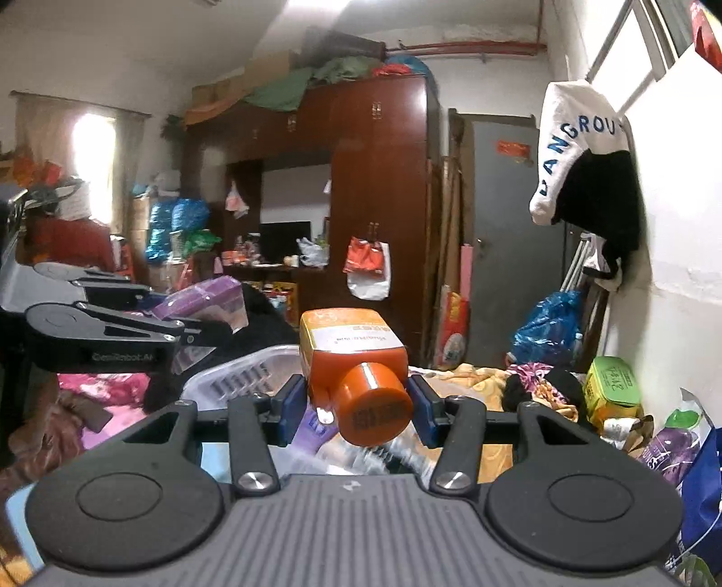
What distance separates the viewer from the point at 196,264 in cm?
288.0

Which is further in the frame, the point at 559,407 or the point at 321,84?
the point at 321,84

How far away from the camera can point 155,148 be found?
3166 millimetres

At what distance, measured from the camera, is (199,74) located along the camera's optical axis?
312.0 cm

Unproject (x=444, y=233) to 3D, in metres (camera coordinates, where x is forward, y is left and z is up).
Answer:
(2.604, -0.694, 0.550)

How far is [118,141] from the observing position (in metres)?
2.69

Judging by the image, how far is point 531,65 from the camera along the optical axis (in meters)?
2.20

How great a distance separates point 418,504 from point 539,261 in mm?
2737

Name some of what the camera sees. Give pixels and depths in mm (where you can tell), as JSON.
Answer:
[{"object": "brown wardrobe", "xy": [379, 190], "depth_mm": 2434}, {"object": "orange bottle", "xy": [357, 361]}, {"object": "green box", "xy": [614, 384], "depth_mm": 857}, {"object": "white basket", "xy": [244, 377], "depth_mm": 382}]

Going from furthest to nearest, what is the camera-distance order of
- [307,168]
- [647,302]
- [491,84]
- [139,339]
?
[307,168] > [491,84] > [647,302] > [139,339]

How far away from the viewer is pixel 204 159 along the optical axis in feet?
10.08

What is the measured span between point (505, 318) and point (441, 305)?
1.774 ft

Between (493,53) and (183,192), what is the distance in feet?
11.48

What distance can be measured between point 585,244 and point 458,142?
1607mm

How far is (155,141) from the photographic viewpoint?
10.273 feet

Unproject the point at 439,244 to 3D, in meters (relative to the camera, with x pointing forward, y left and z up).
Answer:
(2.590, -0.650, 0.461)

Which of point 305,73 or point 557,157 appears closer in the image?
point 557,157

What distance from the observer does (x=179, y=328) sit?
176 mm
